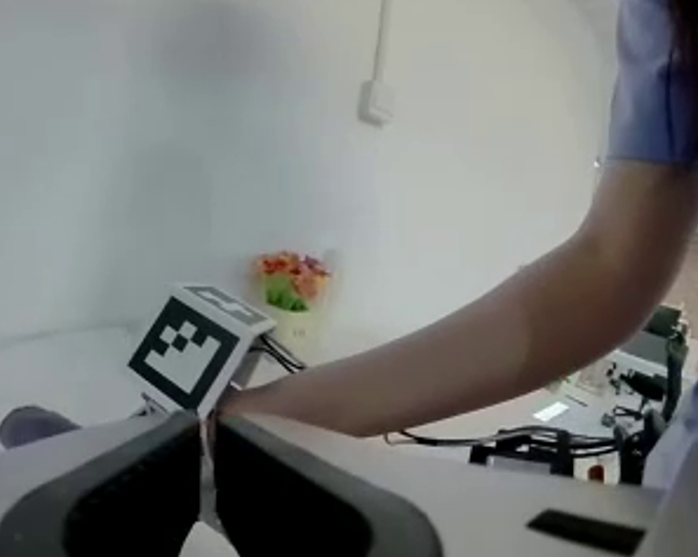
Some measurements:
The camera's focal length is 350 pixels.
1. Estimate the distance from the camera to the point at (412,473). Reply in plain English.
The distance from the camera to the point at (412,473) is 8.7 cm.
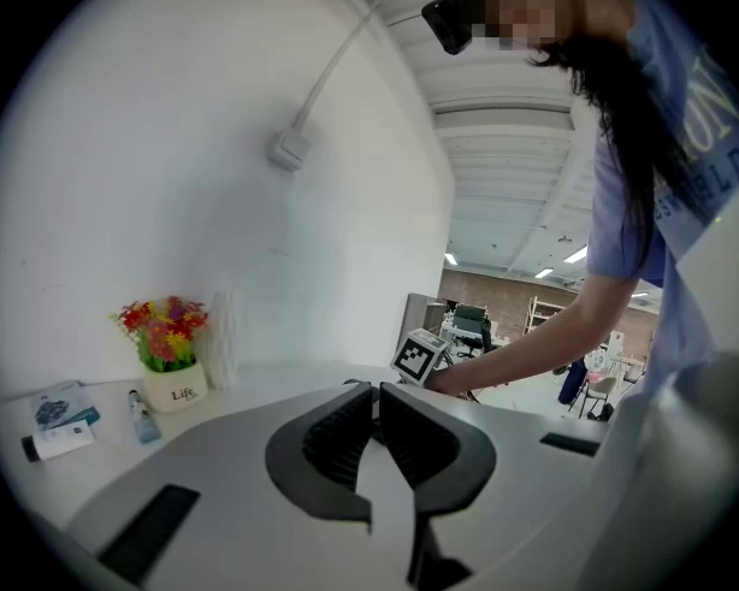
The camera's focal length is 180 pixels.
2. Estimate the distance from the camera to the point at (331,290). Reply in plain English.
The distance from the camera to the point at (331,290) is 64.5 cm.
